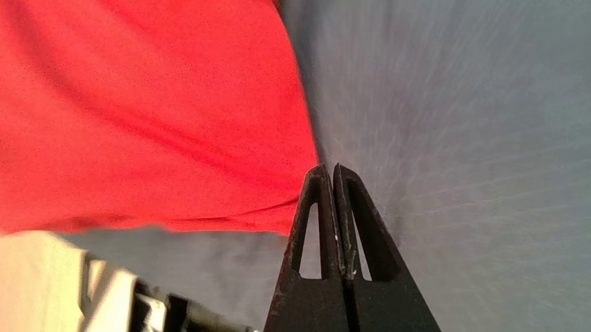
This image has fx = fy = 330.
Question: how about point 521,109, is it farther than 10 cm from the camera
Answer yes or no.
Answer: Yes

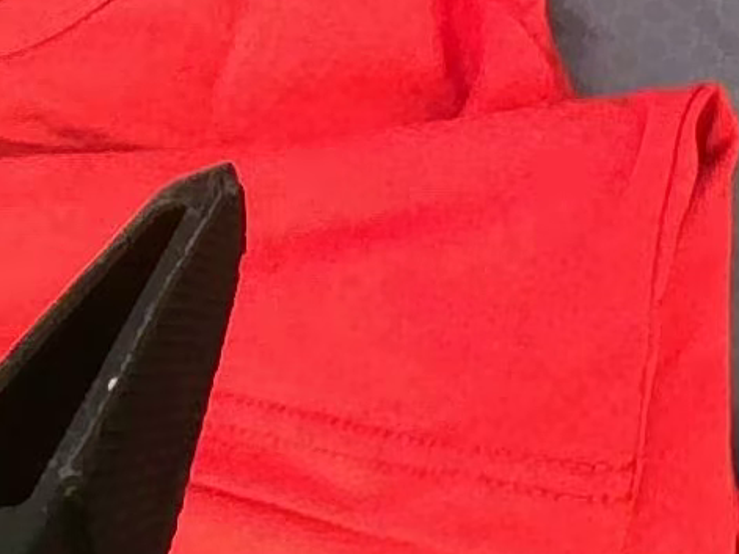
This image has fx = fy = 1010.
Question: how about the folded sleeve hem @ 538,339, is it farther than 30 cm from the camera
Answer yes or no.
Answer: No

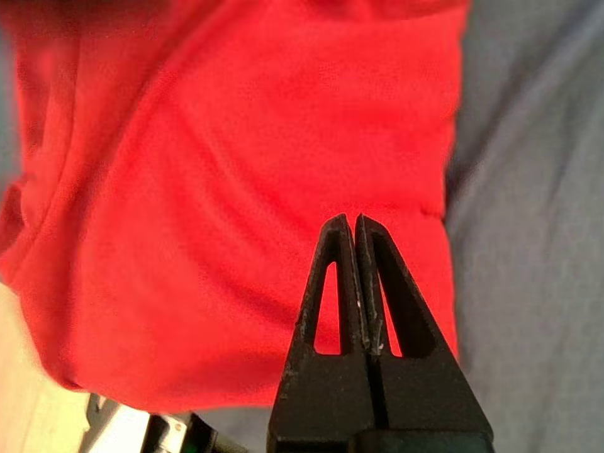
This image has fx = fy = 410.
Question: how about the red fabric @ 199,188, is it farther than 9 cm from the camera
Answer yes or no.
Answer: Yes

